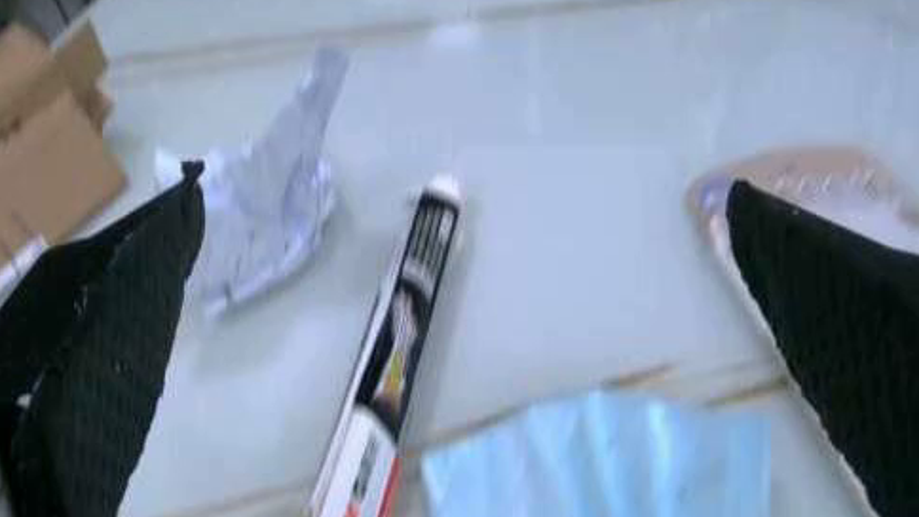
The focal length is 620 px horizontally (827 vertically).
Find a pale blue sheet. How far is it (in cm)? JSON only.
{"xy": [606, 487], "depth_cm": 24.2}
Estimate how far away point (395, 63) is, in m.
0.480
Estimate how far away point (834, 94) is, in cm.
37.6
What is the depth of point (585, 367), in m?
0.280
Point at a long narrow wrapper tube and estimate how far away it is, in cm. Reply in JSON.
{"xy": [390, 386], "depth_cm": 26.1}
